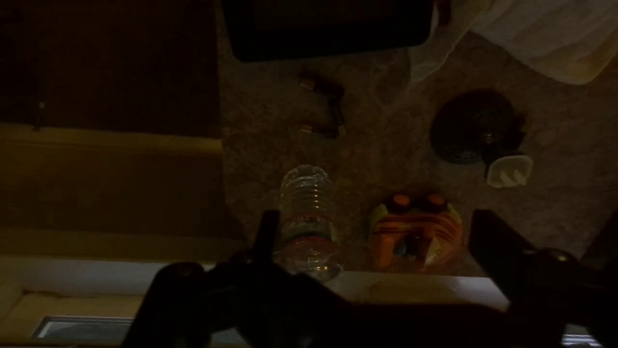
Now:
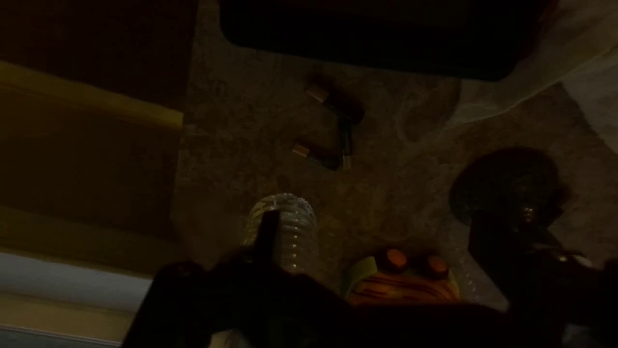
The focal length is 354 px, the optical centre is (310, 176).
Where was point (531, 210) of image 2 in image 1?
[490, 135]
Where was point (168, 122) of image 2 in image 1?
[208, 148]
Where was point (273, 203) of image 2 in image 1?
[296, 174]
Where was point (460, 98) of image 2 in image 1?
[411, 63]
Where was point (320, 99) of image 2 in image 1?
[310, 87]
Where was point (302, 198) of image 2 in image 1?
[317, 166]
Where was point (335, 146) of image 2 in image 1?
[331, 120]
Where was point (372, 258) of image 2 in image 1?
[382, 205]
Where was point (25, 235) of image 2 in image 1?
[121, 248]
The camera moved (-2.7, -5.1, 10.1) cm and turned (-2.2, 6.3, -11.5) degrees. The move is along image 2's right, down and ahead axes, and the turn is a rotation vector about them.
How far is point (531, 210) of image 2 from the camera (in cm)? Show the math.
Same point in image 1: (490, 135)
Lens distortion: small
Without the rotation = (490, 135) rotated by (2.2, -6.3, 11.5) degrees = (450, 155)
Parallax in x = 450 - 531 = -81 px
Pixels from centre = 450 - 310 = 140 px
Depth = (focal length × move right - pixels from centre × move ahead) / parallax = (354 × (-2.7) - 140 × 10.1) / (-81) = (-955.8 - 1414) / (-81) = -2369.8 / (-81) = 29.3 cm
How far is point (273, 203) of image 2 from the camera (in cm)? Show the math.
Same point in image 1: (296, 174)
Lens distortion: small
Without the rotation = (296, 174) rotated by (2.2, -6.3, 11.5) degrees = (259, 154)
Parallax in y = 154 - 203 = -49 px
Pixels from centre = 154 - 176 = -22 px
Depth = (focal length × move down - pixels from centre × move ahead) / parallax = (354 × (-5.1) - (-22) × 10.1) / (-49) = (-1805.4 - (-222.2)) / (-49) = -1583.2 / (-49) = 32.3 cm
